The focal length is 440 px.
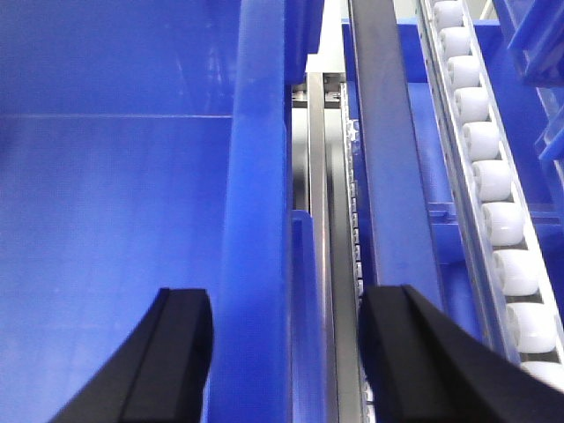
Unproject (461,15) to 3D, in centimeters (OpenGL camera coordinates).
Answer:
(16.9, 17.1, -41.1)

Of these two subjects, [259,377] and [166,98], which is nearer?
[259,377]

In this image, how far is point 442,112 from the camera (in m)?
0.370

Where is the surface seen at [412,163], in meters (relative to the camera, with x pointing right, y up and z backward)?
(0.090, 0.024, -0.299)

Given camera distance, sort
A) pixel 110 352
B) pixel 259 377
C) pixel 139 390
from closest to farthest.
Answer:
pixel 139 390 < pixel 259 377 < pixel 110 352

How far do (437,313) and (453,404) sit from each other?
2.4 centimetres

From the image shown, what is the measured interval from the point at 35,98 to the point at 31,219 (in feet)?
0.287

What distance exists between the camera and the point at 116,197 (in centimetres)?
30.2

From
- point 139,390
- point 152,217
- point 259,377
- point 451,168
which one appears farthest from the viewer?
point 451,168

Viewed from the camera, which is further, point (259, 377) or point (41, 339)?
point (41, 339)

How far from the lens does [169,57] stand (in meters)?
0.270

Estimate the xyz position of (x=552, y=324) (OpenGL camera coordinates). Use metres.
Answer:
(0.164, -0.077, -0.265)

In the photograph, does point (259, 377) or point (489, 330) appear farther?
point (489, 330)

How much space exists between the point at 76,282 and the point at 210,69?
0.526 ft

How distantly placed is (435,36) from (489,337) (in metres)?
0.265

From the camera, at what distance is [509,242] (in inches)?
11.63

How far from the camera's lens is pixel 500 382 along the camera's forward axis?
0.071 m

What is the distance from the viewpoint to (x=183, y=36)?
253mm

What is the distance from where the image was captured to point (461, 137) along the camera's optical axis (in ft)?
1.120

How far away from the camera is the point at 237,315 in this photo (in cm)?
12.4

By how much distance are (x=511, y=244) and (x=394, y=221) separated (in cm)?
9.0

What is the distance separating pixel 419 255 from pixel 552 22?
0.666 ft

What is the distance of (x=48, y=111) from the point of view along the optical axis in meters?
0.327
